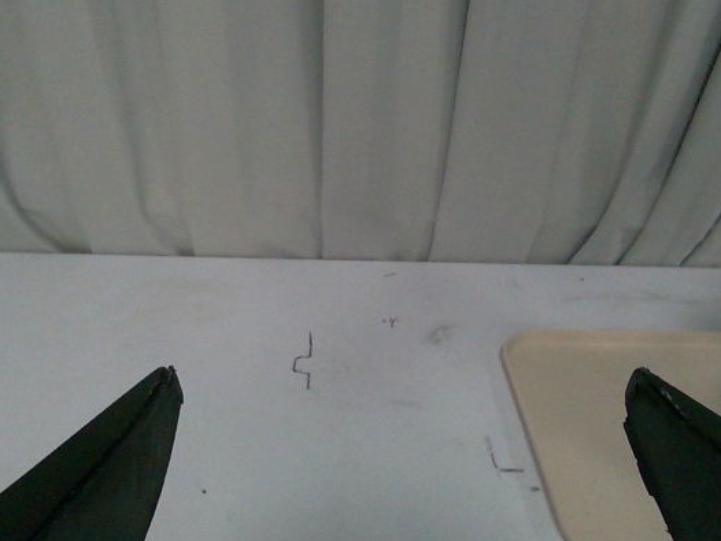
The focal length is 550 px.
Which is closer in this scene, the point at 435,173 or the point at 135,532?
the point at 135,532

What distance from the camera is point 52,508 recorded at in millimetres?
65

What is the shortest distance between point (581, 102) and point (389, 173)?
0.605ft

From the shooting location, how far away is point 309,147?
51.3 centimetres

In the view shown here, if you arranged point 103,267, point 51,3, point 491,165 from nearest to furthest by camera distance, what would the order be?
1. point 51,3
2. point 491,165
3. point 103,267

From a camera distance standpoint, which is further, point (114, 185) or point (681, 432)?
point (114, 185)

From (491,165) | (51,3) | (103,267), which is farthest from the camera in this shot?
(103,267)

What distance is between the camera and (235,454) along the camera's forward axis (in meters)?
0.389

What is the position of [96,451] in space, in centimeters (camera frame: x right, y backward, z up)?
(-3.7, -7.5, -2.5)

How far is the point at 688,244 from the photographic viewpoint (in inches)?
23.59

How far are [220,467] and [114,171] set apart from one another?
1.011ft

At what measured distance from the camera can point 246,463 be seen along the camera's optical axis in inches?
15.04

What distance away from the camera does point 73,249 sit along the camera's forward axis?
603 mm

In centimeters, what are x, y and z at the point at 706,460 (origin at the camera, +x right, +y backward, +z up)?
(5.1, -8.2, -2.8)

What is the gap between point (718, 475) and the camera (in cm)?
8.0

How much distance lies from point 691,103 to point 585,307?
213 millimetres

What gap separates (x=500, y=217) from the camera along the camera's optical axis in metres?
0.566

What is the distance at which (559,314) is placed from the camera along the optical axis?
54.7 cm

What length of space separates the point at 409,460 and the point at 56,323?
0.350 m

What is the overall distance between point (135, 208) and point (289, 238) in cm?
16.2

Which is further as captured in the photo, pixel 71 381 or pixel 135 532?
pixel 71 381

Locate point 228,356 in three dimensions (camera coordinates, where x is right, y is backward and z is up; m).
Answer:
(-0.115, -0.475, -0.075)

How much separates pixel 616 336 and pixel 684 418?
463mm
